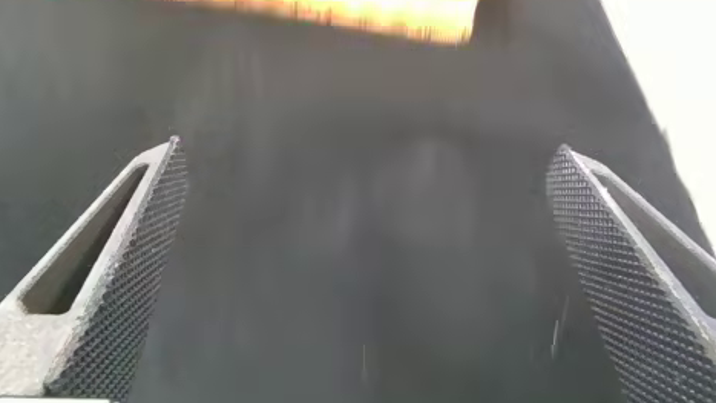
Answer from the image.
(1) Camera-to-spot at pixel [715, 236] range in cm?
Solution: I'd say 32.8 cm.
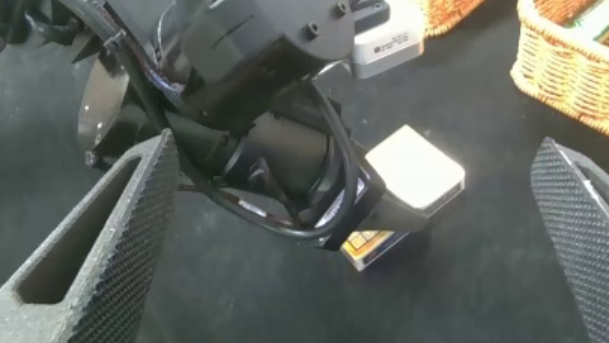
(2) Camera-to-spot at pixel [345, 167] range in cm?
Solution: I'd say 25.0 cm.
